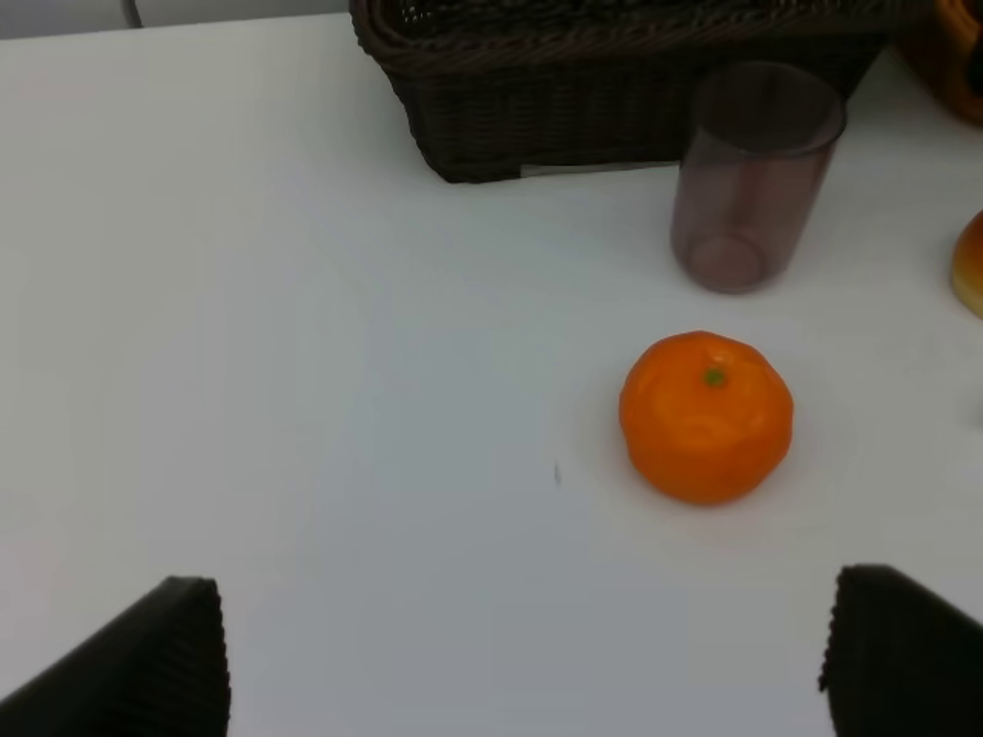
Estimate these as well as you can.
Comparing the orange with the dark basket, the object at greater depth is the dark basket.
For the orange, the width is 7.4 cm.
The length of the cup is about 11.5 cm.
The width across the cup works out to 6.6 cm.
